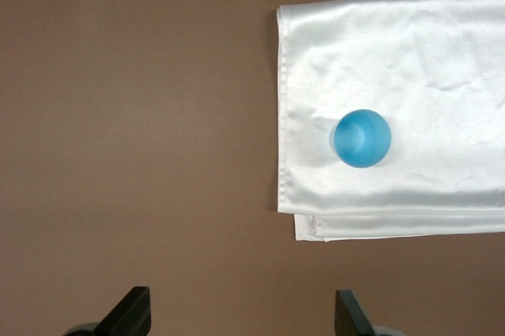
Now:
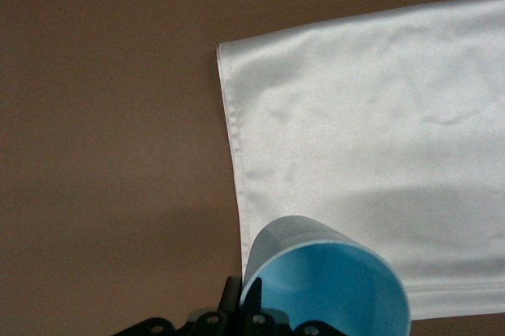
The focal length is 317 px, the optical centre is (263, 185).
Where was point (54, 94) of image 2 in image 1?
[132, 32]
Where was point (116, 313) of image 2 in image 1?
[169, 220]
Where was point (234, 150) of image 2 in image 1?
[281, 94]
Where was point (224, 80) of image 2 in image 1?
[282, 35]
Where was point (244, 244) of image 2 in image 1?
[281, 169]
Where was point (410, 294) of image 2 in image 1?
[402, 215]
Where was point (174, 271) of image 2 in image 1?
[221, 188]
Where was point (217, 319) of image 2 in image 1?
on the gripper
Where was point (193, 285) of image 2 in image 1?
[235, 201]
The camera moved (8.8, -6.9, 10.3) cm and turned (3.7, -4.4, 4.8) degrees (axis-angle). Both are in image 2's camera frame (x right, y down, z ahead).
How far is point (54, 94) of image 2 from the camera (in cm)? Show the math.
Same point in image 1: (132, 32)
Lens distortion: small
Without the rotation = (132, 32) rotated by (-3.7, 4.4, -4.8) degrees = (152, 70)
Parallax in x = 152 − 54 = 98 px
Pixels from centre = 152 − 263 = -111 px
Depth = (focal length × move right − pixels from centre × move ahead) ÷ parallax = (317 × 8.8 − (-111) × 10.3) ÷ 98 = (2789.6 − (-1143.3)) ÷ 98 = 3932.9 ÷ 98 = 40.1 cm
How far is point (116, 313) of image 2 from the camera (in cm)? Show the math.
Same point in image 1: (169, 220)
Lens distortion: small
Without the rotation = (169, 220) rotated by (-3.7, 4.4, -4.8) degrees = (198, 247)
Parallax in x = 198 − 116 = 82 px
Pixels from centre = 198 − 263 = -65 px
Depth = (focal length × move right − pixels from centre × move ahead) ÷ parallax = (317 × 8.8 − (-65) × 10.3) ÷ 82 = (2789.6 − (-669.5)) ÷ 82 = 3459.1 ÷ 82 = 42.2 cm
